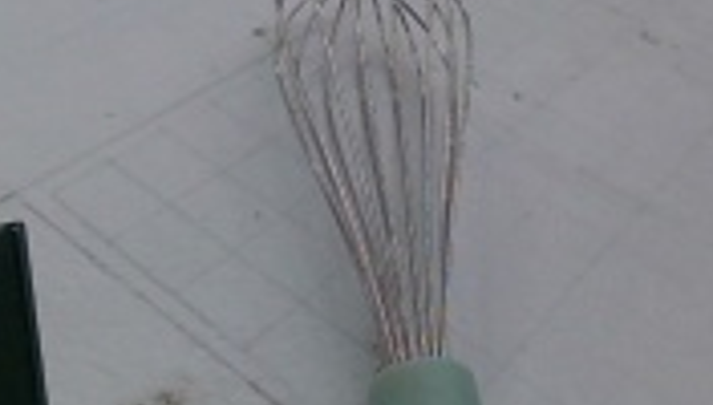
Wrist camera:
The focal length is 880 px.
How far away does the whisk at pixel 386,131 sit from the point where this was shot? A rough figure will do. The range from the camera to the whisk at pixel 386,131 is 27 cm.
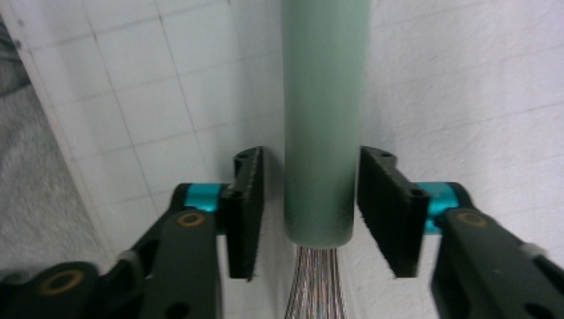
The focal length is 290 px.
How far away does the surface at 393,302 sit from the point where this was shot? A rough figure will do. The range from the camera to the surface at 393,302 is 12 cm.
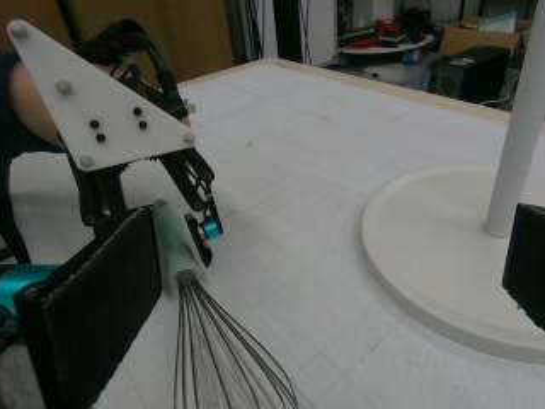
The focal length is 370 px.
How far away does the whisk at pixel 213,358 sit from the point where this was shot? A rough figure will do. The range from the camera to the whisk at pixel 213,358 is 23 cm.
